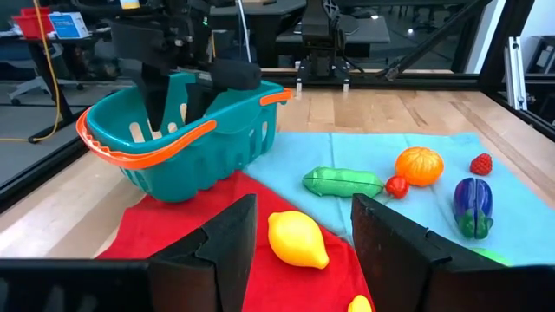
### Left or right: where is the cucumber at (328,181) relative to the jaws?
Right.

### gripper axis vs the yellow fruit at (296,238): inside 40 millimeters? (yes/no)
No.

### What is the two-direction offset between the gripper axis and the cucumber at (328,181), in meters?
Right 0.043 meters, down 0.075 meters.

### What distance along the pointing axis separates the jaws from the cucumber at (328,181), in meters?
0.189 meters.

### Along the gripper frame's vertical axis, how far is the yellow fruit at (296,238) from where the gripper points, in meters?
Down 0.084 meters.

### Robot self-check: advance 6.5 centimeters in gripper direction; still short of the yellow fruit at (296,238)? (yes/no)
Yes.

